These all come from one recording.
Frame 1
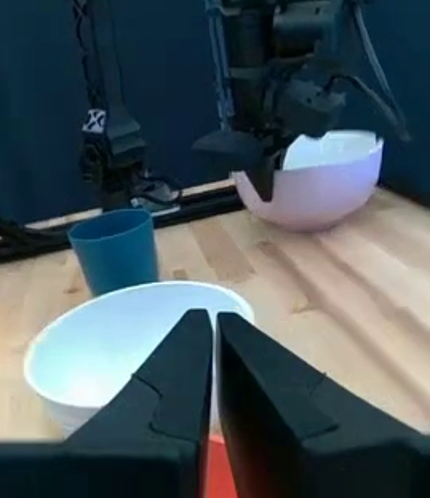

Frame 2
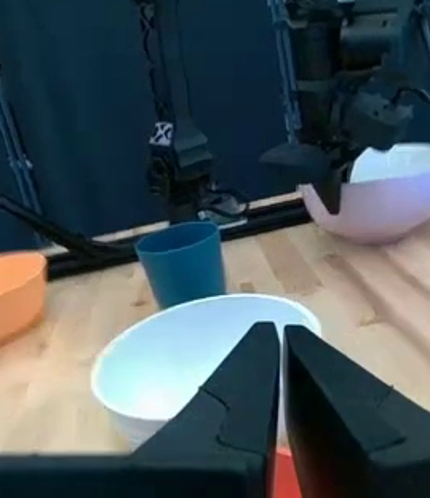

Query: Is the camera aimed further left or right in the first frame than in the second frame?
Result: right
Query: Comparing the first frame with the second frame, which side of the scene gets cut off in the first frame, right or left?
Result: left
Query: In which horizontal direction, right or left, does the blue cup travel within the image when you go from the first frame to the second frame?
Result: right
